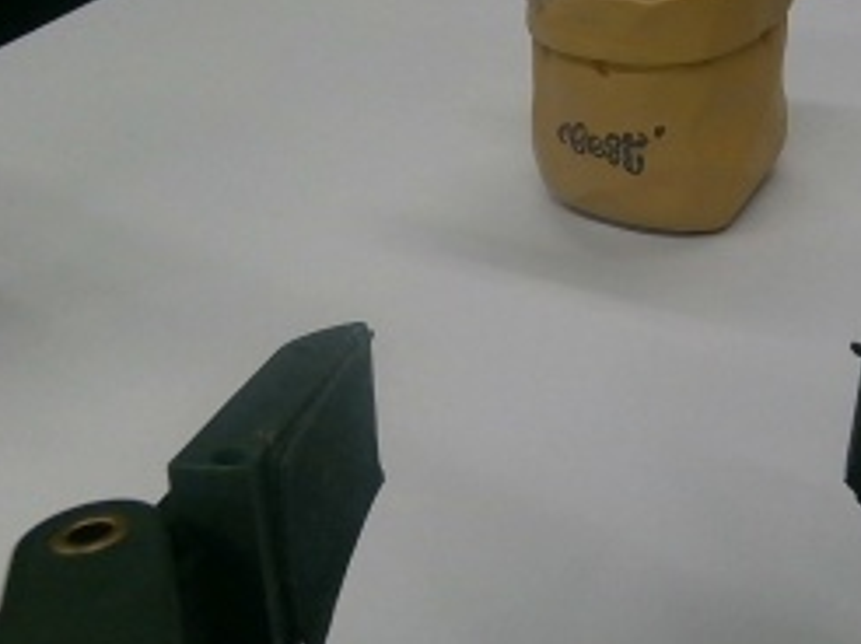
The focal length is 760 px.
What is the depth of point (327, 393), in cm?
8.2
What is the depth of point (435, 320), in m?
0.238
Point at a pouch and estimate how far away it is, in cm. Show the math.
Pixel: (656, 85)
Edges: (533, 80), (782, 80)
Apparent span = 782 - 533 = 249 px
Physical span ≈ 7.5 cm
Distance = focal length * physical span / apparent span = 760 * 7.5 / 249 = 22.9 cm
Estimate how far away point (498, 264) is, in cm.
25.4
